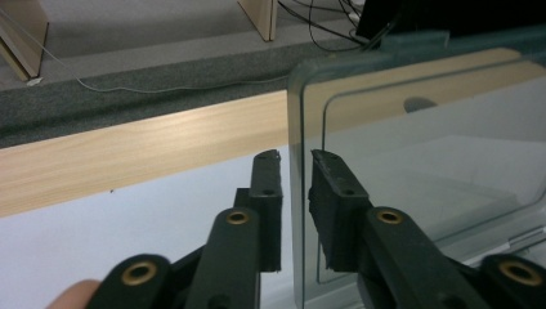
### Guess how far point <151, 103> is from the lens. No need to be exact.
1.3 m.

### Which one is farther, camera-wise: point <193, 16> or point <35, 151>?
Point <193, 16>.

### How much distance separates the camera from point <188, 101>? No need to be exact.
1.3 m.

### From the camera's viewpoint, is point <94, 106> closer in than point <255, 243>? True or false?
False.

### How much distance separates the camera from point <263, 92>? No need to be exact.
1.4 m.

